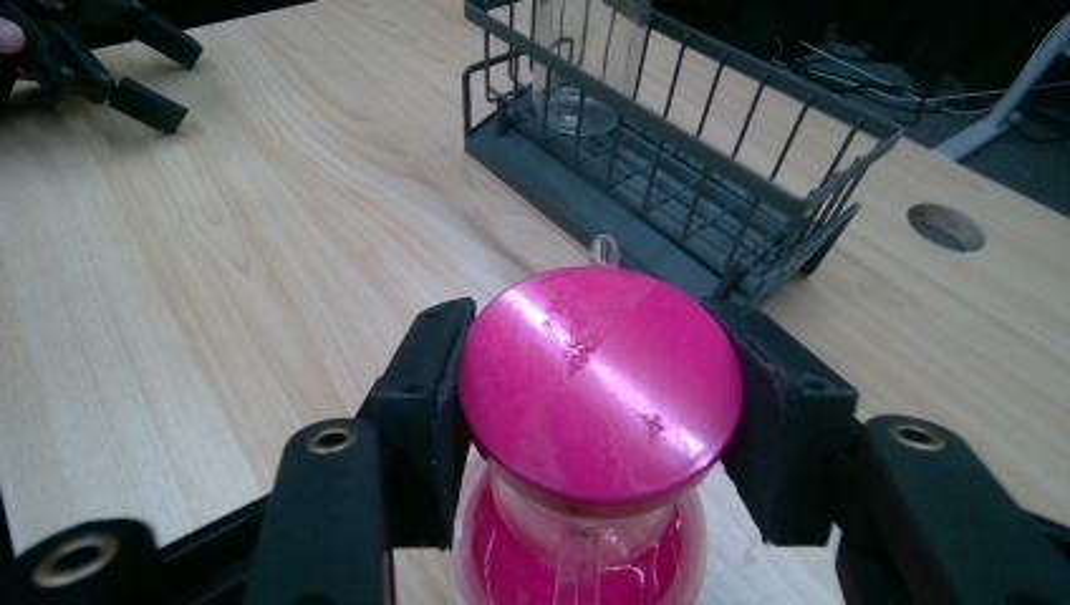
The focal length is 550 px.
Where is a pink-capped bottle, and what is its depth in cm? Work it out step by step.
Location: (599, 384)
Edge pixels: (470, 427), (730, 437)
Size in pixels = √((730 - 470)² + (437 - 427)²) = 260 px
True size ≈ 3.2 cm
Depth = focal length × true size / size in pixels = 550 × 3.2 / 260 = 6.8 cm
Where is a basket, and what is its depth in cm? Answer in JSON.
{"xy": [723, 172], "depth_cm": 23.5}
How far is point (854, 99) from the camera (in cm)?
172.6
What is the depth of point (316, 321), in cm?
29.0
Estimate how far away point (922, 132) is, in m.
1.633
